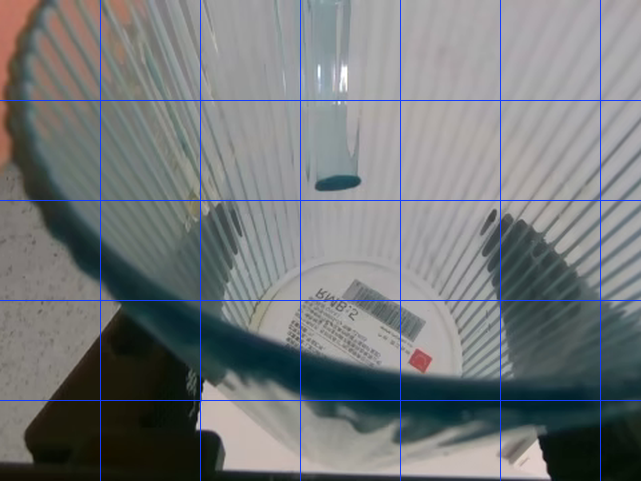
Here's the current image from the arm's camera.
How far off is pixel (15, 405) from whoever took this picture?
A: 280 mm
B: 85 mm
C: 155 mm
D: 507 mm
A
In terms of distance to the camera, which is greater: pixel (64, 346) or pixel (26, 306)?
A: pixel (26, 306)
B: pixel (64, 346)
B
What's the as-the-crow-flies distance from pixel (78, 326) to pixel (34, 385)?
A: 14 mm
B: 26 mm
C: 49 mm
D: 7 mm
C
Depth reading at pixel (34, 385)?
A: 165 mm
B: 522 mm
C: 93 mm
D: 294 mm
D
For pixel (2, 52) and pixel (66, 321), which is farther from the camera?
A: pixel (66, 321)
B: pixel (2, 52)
A
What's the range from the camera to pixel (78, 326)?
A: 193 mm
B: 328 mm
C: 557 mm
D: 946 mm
B
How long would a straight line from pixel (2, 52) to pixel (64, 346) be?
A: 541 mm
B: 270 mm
B
